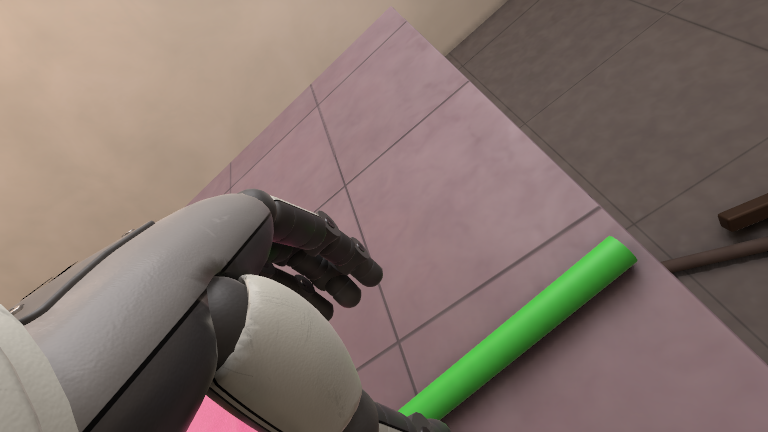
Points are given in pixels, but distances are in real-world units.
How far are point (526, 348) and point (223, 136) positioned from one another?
1.725 meters

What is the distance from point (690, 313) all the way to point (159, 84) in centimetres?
175.0

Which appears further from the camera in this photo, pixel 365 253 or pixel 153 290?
pixel 365 253

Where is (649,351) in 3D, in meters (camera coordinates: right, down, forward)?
(0.152, 0.078, 0.223)

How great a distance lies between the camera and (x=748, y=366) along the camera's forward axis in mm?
196

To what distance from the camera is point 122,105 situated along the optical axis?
151.9 centimetres

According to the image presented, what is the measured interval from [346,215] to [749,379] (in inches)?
13.95

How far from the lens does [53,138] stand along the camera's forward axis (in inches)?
60.18

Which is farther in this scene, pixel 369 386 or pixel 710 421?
pixel 369 386

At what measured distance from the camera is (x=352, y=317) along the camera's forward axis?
1.226 feet

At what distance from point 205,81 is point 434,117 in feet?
4.627

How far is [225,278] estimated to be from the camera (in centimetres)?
7.8

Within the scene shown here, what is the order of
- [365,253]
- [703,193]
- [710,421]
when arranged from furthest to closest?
[703,193], [710,421], [365,253]

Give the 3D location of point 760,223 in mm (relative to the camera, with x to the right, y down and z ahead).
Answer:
(773, 15, 798)

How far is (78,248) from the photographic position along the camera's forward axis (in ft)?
6.194

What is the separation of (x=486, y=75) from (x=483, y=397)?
146.8 cm

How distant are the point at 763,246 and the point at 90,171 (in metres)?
2.198

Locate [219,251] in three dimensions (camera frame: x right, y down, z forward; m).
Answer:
(-0.034, 0.007, 0.079)

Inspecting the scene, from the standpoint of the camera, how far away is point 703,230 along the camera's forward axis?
2.795ft

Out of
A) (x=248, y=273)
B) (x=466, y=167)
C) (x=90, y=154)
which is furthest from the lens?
(x=90, y=154)

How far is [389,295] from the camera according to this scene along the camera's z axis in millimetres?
359

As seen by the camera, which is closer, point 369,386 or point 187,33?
point 369,386

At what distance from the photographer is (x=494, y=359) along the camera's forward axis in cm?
25.4
